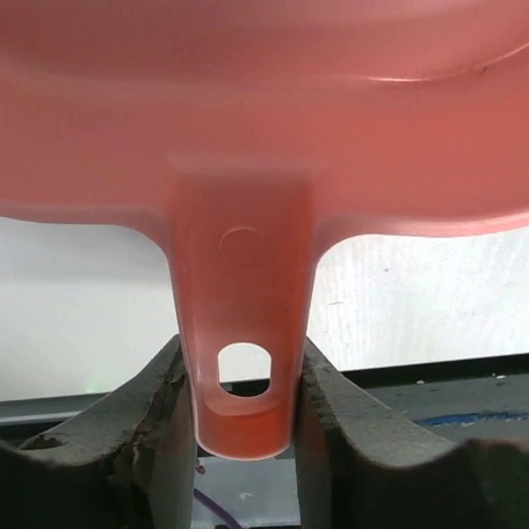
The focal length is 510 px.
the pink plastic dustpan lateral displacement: right 0.3 cm
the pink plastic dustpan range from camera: 9.4 cm
